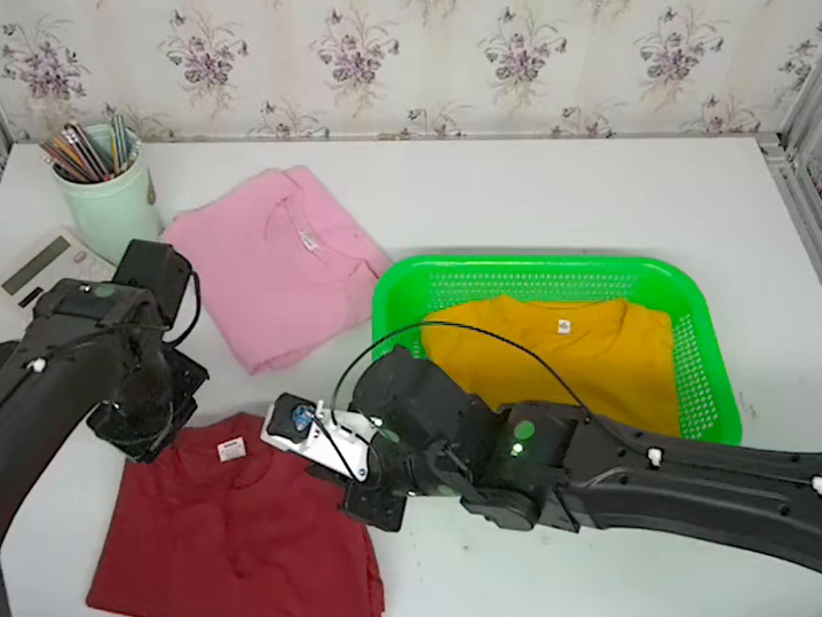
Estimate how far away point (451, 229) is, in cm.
113.3
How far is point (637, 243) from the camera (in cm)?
110.9
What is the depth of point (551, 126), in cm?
125.8
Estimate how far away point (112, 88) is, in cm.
120.5
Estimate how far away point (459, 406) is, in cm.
60.8
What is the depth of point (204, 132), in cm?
125.9
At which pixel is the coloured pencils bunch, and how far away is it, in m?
(76, 156), 1.025 m
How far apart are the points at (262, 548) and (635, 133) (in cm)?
82.1
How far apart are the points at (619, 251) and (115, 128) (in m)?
0.66
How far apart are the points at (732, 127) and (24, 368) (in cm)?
108.9
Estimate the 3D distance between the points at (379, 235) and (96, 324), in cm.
58.1
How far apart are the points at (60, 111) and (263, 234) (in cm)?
38.7
